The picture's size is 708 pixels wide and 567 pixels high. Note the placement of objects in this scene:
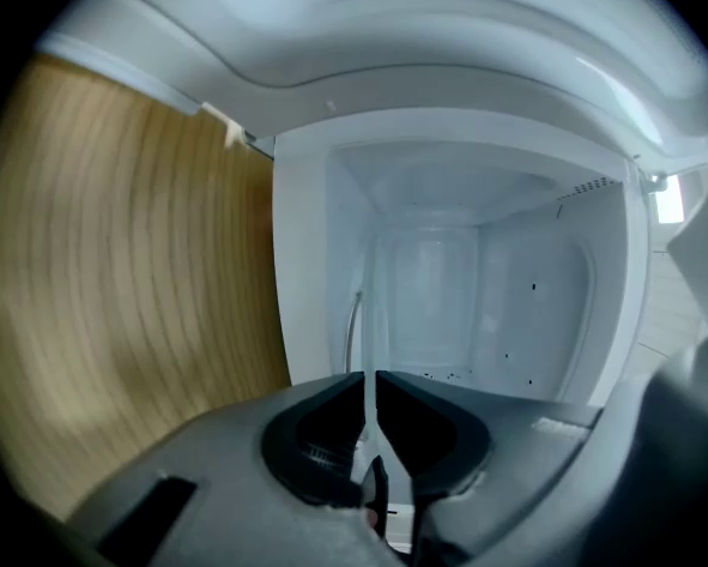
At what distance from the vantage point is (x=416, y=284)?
31.0 centimetres

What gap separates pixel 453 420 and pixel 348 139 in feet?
0.40

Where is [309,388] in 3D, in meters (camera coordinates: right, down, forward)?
(-0.022, 0.052, 0.080)

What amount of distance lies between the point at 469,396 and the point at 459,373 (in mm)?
305

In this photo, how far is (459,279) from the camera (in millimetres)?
293

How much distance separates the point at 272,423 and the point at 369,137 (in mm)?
120

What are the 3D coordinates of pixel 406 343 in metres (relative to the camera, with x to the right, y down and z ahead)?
(0.103, 0.118, 0.336)

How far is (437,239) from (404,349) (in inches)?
8.63

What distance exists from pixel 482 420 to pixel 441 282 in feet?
0.92

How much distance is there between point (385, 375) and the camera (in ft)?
0.29

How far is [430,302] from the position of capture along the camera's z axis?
1.021 ft

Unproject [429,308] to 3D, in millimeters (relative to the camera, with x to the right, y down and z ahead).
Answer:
(138, 46, 314)

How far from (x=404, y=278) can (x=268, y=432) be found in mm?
295

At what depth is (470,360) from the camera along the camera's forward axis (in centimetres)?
29.5

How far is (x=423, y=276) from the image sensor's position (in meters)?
0.30

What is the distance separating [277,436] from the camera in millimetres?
47

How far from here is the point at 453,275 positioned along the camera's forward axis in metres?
0.29

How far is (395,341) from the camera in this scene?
33.8 cm
